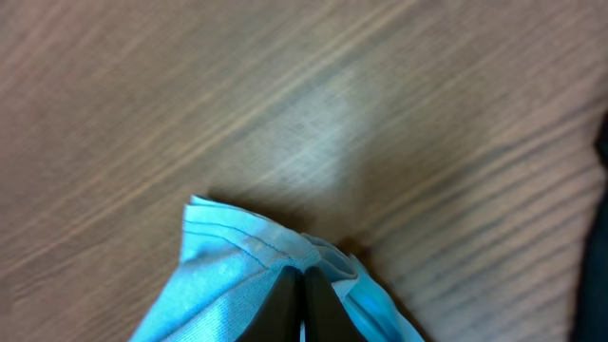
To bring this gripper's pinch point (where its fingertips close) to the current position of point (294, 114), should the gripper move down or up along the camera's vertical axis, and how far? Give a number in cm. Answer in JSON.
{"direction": "up", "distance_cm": 6.6}

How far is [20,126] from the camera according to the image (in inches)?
8.33

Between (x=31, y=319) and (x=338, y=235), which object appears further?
(x=31, y=319)

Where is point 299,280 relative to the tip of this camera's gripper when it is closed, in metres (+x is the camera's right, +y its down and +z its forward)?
(0.000, -0.003, -0.006)

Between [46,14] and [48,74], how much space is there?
0.130ft

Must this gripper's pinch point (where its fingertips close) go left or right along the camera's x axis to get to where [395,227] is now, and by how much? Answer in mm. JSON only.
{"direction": "right", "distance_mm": 52}

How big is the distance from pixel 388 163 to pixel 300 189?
5.1cm

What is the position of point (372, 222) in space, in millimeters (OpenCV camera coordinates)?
(40, 29, 171)

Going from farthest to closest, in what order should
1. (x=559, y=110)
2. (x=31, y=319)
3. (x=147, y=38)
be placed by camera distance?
(x=31, y=319)
(x=147, y=38)
(x=559, y=110)

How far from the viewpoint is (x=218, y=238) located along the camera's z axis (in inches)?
7.04

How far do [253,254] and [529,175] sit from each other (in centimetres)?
14.8

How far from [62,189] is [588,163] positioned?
0.310m

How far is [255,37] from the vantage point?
7.03 inches

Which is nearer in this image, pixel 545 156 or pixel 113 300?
pixel 545 156

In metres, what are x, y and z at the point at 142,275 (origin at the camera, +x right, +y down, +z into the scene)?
(-0.103, 0.069, 0.199)

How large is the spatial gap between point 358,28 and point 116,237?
199mm

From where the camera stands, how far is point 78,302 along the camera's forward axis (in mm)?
209

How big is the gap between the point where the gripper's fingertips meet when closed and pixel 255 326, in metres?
0.037

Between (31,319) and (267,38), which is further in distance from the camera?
(31,319)

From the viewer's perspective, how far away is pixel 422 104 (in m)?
0.163

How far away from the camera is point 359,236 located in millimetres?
172

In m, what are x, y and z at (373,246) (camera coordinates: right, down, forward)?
(0.040, 0.043, 0.171)

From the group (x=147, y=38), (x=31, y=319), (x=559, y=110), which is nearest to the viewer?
(x=559, y=110)

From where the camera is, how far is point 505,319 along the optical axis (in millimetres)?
160

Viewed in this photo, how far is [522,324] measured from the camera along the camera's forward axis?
159 millimetres

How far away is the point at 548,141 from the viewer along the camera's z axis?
0.503 ft

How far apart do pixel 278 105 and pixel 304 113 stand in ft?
0.052
